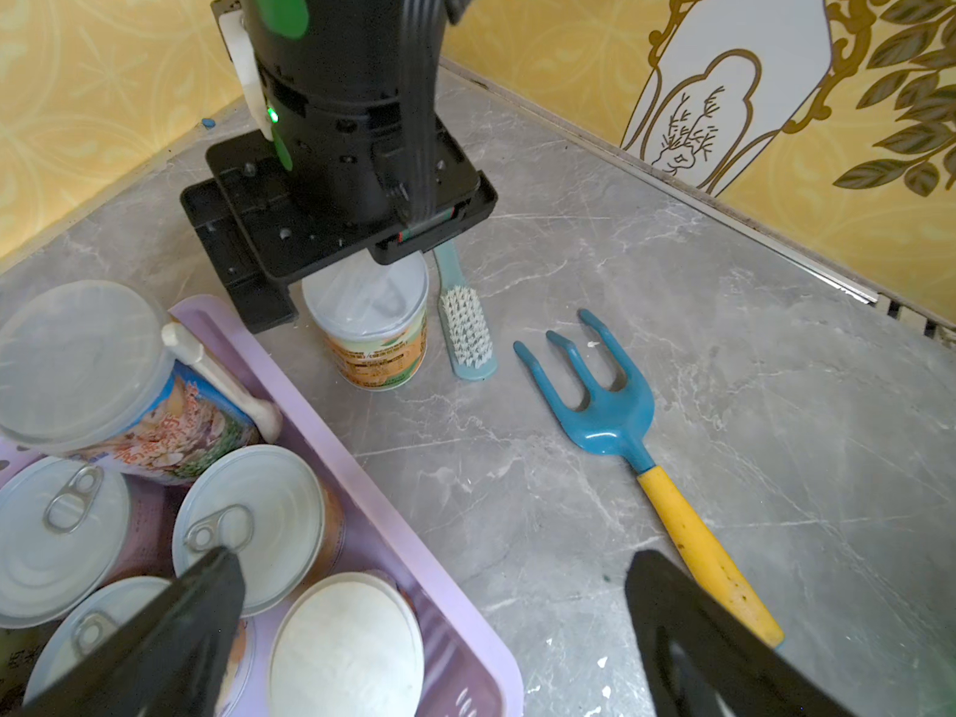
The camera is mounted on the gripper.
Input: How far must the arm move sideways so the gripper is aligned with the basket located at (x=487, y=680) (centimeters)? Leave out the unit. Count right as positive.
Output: 2.7
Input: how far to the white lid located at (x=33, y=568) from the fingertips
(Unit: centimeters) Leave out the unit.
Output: 22.3
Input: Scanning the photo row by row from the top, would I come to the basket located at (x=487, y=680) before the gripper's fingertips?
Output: no
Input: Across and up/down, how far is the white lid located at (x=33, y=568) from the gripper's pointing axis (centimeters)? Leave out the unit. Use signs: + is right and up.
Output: -19.1, -9.3
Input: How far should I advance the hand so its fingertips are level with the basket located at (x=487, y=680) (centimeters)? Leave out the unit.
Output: 3.4
